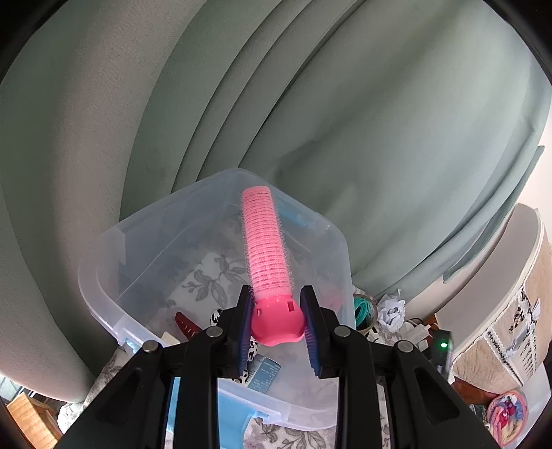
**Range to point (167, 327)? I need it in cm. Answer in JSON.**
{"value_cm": 23.2}

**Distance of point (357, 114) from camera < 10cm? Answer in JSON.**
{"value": false}

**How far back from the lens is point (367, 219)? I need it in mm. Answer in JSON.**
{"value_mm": 445}

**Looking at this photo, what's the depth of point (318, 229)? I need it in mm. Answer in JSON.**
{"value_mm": 337}

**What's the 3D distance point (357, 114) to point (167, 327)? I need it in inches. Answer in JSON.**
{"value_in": 18.6}

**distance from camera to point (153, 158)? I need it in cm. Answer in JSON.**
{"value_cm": 21.9}

